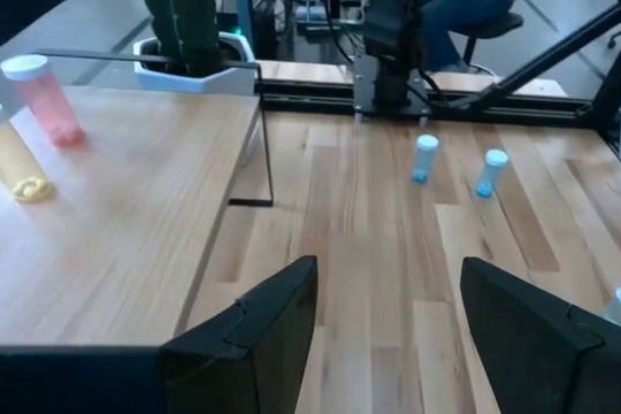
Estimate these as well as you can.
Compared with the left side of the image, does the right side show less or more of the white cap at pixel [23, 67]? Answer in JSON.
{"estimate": "less"}
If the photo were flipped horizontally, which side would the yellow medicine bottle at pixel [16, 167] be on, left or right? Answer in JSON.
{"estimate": "right"}
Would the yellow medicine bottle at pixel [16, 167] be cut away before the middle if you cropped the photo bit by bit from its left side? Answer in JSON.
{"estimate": "yes"}
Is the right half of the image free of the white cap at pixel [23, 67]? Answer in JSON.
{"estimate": "yes"}
